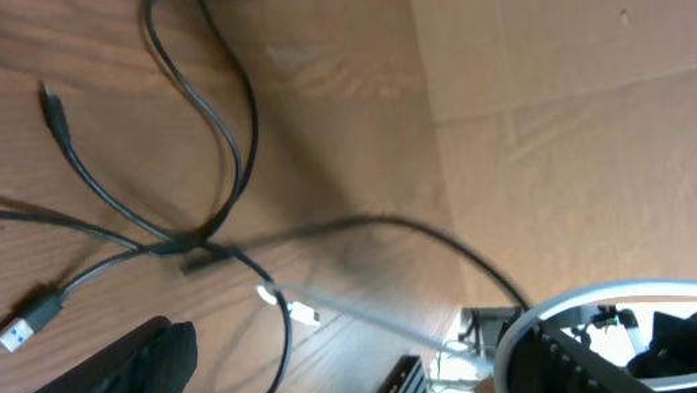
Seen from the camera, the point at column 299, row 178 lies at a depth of four hundred sixty-eight millimetres.
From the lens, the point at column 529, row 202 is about eight hundred seventy-six millimetres away.
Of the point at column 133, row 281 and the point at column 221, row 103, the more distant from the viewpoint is the point at column 221, row 103.
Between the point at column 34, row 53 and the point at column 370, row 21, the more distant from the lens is the point at column 370, row 21.
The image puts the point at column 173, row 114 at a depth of three hundred thirty millimetres.
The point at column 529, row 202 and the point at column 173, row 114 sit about seven hundred forty millimetres from each other.
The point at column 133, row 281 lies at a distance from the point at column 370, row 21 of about five hundred fifty-one millimetres.
